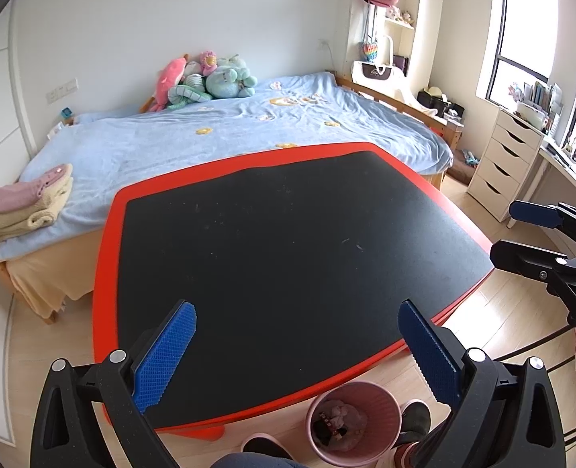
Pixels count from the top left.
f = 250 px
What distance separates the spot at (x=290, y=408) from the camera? Around 57.6 cm.
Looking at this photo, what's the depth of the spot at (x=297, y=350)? Around 26.6 cm.
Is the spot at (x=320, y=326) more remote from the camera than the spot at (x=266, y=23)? No.
